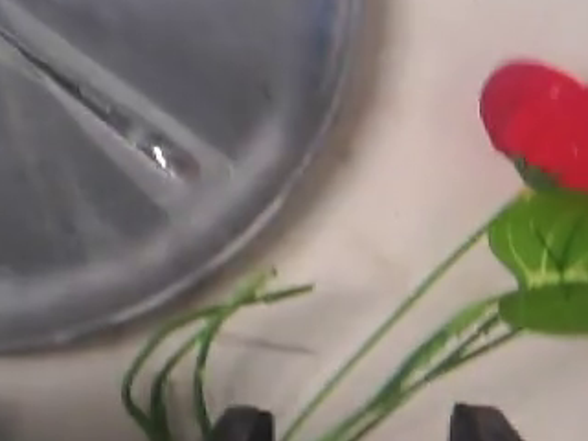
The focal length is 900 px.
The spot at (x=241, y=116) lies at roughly 32 centimetres from the camera.
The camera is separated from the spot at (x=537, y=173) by 29 centimetres.
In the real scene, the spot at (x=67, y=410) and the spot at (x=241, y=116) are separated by 12 centimetres, point to point.
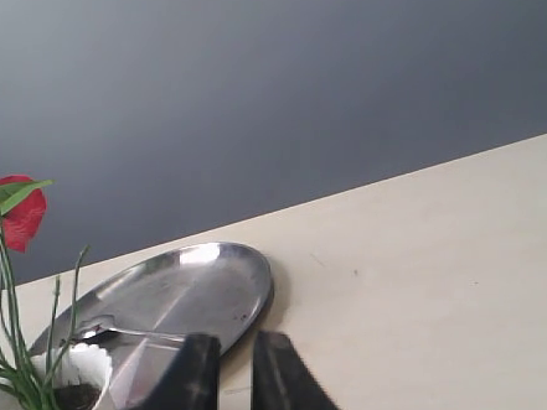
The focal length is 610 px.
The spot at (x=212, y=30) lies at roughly 94 centimetres from the camera.
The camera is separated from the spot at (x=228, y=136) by 102 centimetres.
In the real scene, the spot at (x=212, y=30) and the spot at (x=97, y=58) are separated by 21 centimetres, point to point.
